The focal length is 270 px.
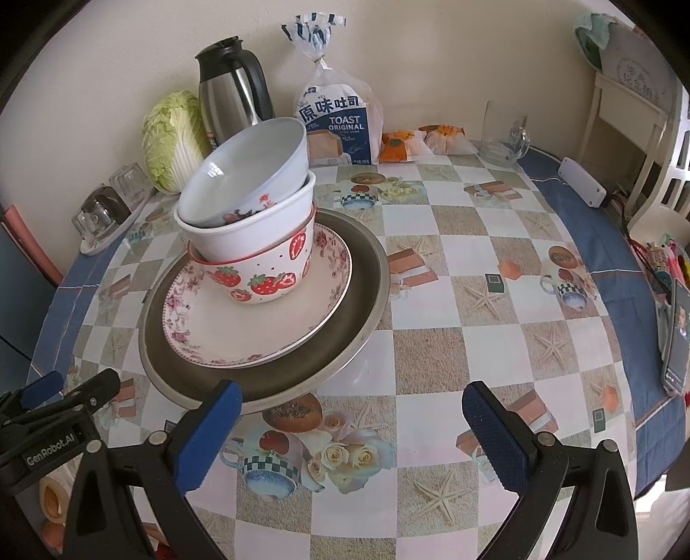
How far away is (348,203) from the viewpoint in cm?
36.6

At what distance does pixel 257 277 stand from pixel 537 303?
0.928 ft

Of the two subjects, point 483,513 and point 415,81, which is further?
point 415,81

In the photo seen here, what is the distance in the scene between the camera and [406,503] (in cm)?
14.4

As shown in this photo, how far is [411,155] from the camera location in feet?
1.335

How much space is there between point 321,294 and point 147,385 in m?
0.233

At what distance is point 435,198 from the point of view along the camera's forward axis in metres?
0.355

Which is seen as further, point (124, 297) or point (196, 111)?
point (196, 111)

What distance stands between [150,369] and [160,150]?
0.412 m

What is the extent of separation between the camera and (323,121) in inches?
14.51

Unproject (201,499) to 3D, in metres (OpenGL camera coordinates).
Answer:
(-0.134, -0.195, -0.152)

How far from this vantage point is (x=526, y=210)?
33.1 cm

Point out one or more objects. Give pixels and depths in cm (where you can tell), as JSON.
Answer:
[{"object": "strawberry bowl", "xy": [267, 275], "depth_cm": 19.6}, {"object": "glass mug", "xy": [505, 137]}, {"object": "toast bag", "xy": [338, 124], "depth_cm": 36.8}, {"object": "tilted pale bowl", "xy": [254, 172], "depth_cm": 20.6}, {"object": "phone", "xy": [678, 340]}, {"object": "white bowl", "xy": [254, 232], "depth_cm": 16.4}]

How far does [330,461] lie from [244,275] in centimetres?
16.0

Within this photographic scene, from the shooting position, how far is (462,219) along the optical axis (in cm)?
32.5

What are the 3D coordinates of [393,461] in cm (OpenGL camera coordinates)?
(3.8, -14.0, -16.9)

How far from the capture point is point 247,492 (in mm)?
159

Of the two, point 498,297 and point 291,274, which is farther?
point 498,297
